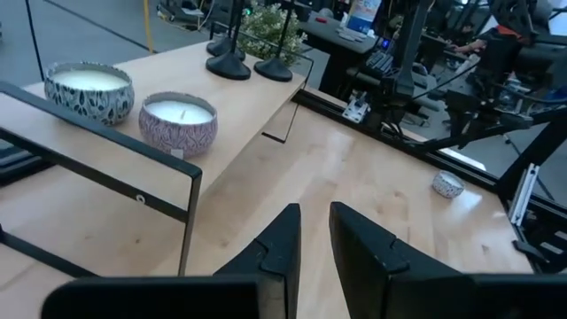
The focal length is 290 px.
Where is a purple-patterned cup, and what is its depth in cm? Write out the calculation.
Pixel: (178, 122)
Edge pixels: (140, 112), (215, 135)
Span in the image = √((215 − 140)² + (135 − 112)²) = 78 px
Physical span ≈ 5.9 cm
Depth = focal length × physical span ÷ span in the image = 290 × 5.9 ÷ 78 = 21.9 cm
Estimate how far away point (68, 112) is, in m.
0.187
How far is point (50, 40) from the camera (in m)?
2.526
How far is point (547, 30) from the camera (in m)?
0.460
